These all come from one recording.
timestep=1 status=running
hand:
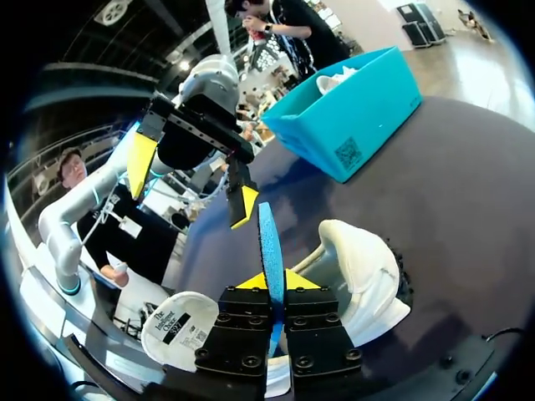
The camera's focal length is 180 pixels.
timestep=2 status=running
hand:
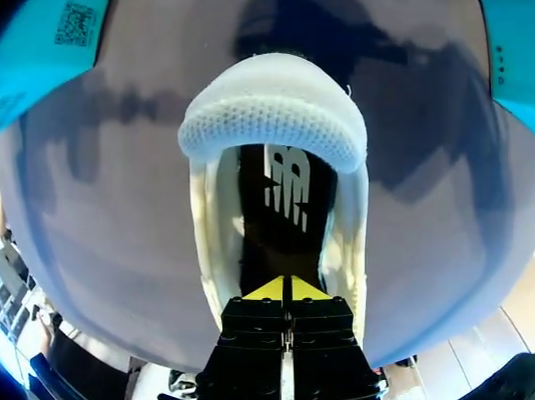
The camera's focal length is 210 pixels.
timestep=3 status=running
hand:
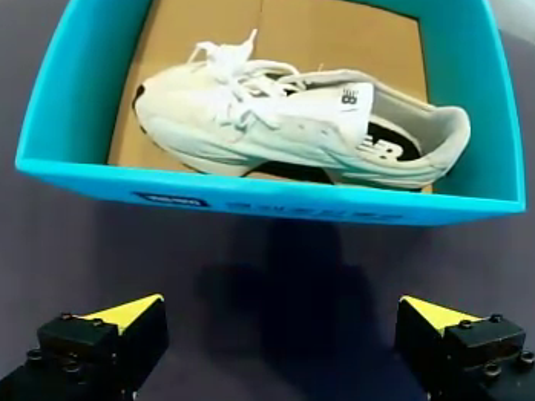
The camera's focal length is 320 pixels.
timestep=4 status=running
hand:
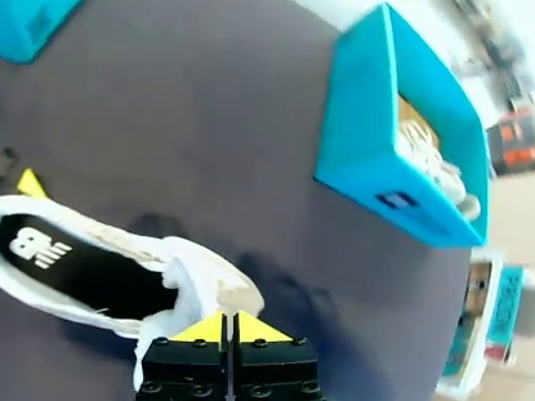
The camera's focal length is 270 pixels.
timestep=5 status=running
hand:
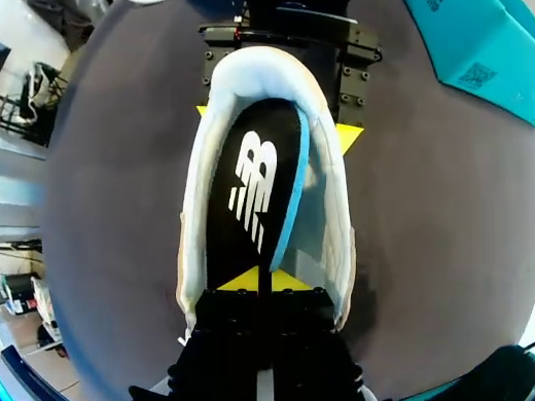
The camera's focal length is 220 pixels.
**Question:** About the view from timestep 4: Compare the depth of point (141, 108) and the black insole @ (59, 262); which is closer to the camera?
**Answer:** black insole @ (59, 262)

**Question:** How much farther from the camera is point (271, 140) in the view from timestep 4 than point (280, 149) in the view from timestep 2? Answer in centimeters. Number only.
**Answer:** 23.6

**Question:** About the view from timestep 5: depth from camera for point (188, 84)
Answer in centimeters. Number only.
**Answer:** 20.6

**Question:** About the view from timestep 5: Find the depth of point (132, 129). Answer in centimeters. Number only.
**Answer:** 21.5

